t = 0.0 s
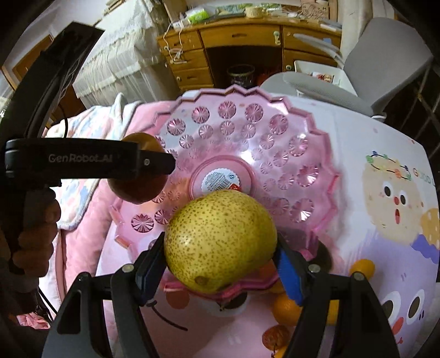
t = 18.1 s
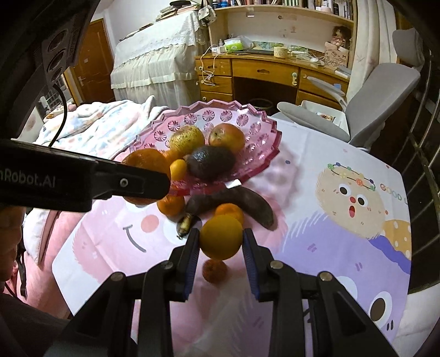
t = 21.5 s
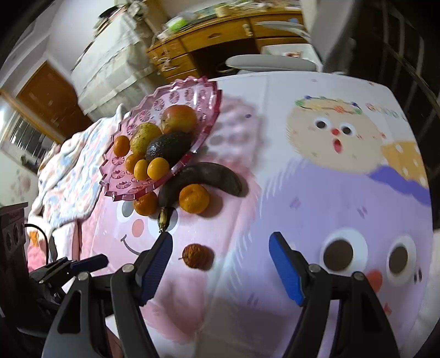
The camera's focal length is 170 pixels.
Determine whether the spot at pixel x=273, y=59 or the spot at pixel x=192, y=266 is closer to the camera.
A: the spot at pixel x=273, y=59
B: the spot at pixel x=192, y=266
B

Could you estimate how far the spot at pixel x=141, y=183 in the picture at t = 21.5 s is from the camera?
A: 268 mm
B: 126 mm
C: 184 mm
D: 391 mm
A

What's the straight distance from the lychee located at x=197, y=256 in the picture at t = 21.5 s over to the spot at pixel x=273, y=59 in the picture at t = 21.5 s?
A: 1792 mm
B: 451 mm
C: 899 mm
B

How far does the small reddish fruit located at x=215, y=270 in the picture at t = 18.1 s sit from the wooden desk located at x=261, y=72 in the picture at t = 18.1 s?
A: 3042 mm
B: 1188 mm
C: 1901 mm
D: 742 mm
B

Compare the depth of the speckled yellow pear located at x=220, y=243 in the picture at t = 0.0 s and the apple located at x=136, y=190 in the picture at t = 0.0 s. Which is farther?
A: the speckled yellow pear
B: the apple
B

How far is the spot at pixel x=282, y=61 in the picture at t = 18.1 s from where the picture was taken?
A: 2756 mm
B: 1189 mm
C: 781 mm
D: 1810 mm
C

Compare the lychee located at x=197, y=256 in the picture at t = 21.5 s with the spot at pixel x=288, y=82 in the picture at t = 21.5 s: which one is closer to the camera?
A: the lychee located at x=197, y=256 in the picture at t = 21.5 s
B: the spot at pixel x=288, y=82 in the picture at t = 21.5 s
A

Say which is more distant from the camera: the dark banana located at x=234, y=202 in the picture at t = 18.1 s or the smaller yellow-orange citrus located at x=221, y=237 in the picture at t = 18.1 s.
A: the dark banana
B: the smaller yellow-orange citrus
A

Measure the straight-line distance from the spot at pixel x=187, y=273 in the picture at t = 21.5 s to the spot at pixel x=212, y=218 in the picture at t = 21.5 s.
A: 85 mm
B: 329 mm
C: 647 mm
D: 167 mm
A

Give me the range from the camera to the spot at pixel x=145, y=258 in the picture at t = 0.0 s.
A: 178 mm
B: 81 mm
B

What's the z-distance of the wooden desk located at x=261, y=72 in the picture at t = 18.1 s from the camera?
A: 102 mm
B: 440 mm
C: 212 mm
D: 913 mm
D

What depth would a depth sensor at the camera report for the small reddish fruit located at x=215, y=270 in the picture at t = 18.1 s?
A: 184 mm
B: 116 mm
A

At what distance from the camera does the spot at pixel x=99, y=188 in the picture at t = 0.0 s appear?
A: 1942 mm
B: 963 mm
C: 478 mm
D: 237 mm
C

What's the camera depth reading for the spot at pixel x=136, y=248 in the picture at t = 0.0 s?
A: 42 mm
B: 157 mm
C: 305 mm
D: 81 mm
B

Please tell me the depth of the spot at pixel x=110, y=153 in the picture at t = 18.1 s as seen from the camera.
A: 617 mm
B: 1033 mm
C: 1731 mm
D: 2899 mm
A

